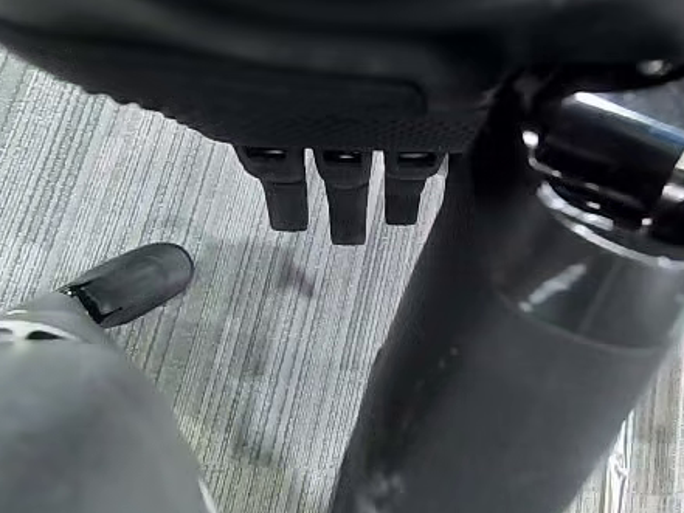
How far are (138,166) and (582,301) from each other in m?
0.621

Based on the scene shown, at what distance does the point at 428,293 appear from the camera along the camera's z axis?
2.80 inches

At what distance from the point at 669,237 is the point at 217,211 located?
23.86 inches

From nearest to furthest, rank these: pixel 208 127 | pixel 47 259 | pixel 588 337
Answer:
pixel 588 337, pixel 208 127, pixel 47 259

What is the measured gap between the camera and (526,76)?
57mm

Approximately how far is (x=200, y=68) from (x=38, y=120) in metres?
0.621

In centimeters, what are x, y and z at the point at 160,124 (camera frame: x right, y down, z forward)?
(-22.1, -16.4, 61.0)

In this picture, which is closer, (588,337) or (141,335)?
(588,337)

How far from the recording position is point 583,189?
0.057 meters

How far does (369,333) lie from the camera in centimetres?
68.1

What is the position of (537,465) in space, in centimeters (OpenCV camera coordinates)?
(2.9, 3.1, 6.9)

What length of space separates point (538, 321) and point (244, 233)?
1.958ft

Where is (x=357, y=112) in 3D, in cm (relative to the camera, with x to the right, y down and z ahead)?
(0.2, -2.1, 6.9)

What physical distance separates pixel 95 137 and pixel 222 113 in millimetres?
596

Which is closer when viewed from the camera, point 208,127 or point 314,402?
point 208,127

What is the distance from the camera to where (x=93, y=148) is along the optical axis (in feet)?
1.931

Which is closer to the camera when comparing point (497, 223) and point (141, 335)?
point (497, 223)

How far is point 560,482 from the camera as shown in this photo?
0.071m

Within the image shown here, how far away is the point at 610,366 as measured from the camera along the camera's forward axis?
5.9 centimetres

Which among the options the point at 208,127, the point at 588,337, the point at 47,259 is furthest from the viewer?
the point at 47,259

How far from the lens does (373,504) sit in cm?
8.6

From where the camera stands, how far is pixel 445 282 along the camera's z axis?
0.221ft

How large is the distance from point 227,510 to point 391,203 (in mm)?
572
